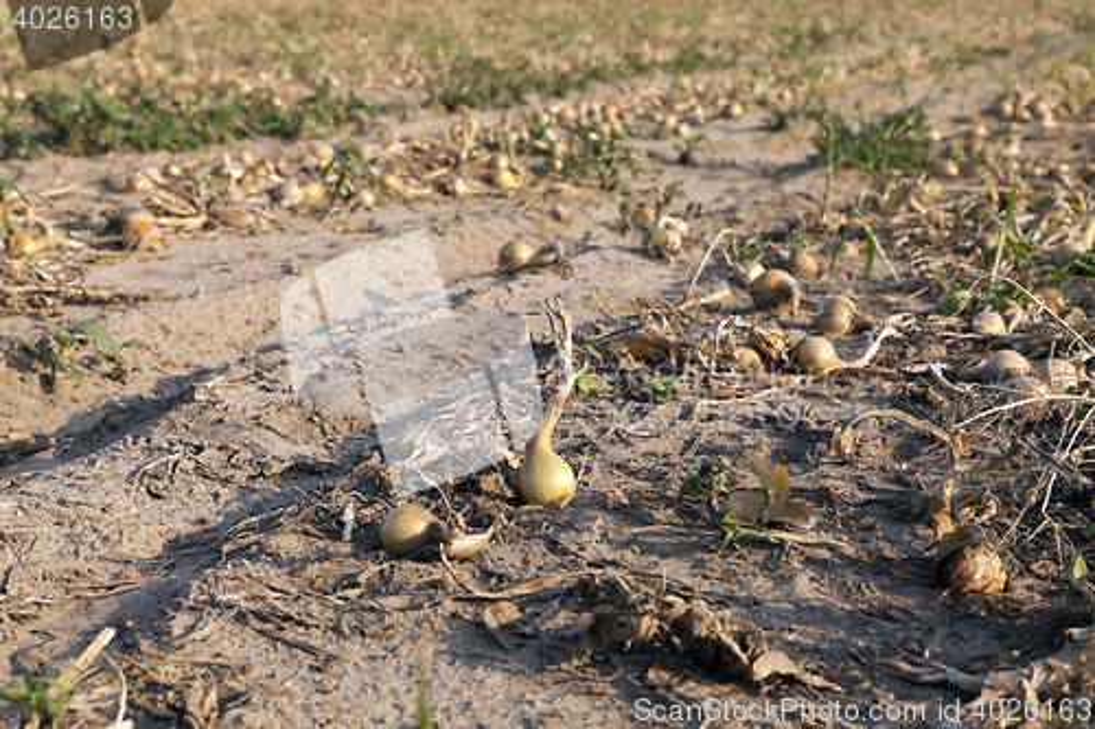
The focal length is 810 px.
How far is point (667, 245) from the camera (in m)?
4.90
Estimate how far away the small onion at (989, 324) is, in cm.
376.4
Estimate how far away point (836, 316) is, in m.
3.93
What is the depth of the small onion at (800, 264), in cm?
465.2
